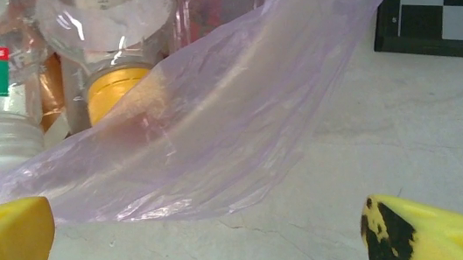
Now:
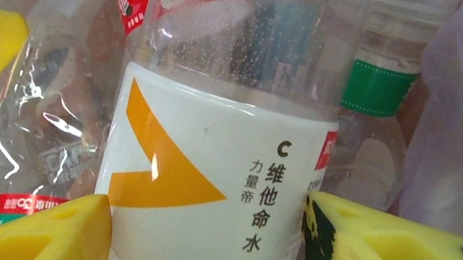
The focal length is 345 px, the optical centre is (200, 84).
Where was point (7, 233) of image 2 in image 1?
on the gripper
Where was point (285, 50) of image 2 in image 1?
out of view
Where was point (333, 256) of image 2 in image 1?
on the gripper
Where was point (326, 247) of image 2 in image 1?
on the gripper
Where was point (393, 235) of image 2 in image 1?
on the gripper
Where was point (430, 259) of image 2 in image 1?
on the gripper
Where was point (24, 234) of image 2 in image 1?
on the gripper
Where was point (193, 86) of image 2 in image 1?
out of view
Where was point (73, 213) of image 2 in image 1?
on the gripper
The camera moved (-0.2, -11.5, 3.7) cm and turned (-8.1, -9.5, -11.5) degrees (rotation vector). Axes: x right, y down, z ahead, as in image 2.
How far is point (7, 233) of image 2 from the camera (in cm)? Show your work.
In image 1: it moves with the camera, so can't triangulate
Estimated depth ≈ 7.1 cm
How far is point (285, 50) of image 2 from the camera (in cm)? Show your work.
In image 1: out of view, so can't triangulate
Estimated depth ≈ 8.9 cm
